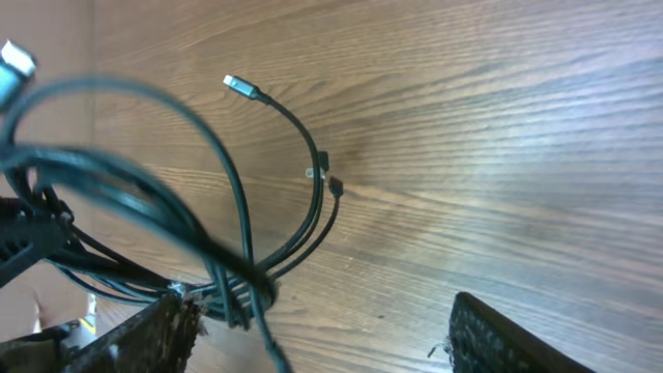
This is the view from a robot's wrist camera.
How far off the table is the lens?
32.7 cm

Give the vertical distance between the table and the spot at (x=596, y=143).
0.0 cm

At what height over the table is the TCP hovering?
25.1 cm

